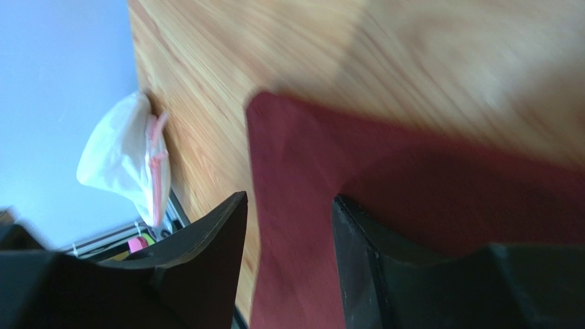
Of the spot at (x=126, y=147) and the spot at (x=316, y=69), the spot at (x=126, y=147) is higher.
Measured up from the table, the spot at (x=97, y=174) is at 9.5 cm.
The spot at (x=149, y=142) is 2.9 cm above the table.
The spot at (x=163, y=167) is 2.3 cm above the table.
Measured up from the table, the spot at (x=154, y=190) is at 4.2 cm.
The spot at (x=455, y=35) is 0.0 cm above the table.
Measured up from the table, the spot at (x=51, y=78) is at 10.8 cm.
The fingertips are 2.7 cm off the table.
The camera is 10.4 cm above the table.
